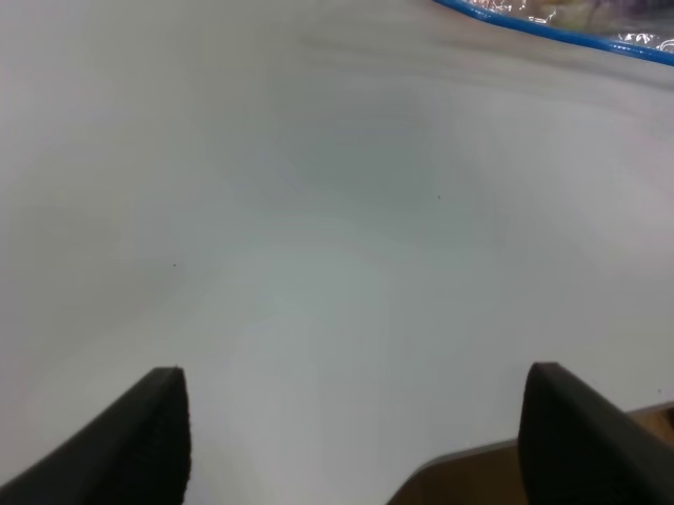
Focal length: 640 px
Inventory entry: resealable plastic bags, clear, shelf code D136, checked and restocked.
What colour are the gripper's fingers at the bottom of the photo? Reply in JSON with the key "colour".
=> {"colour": "black"}
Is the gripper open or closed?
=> It is open.
Depth of the blue strip at (x=558, y=35) from the viewer?
=> 20.4 inches.
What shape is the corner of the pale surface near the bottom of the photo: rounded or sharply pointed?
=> Rounded
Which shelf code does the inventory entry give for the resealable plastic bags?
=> The shelf code given is D136.
What is the distance between the camera and the spot at (x=201, y=210)?
=> 18.1 inches.
how far away is the spot at (x=557, y=327) from the camera in this shot
=> 16.5 inches.
How far do you reckon the blue strip at (x=558, y=35) is from the spot at (x=393, y=228)?
=> 8.5 inches.
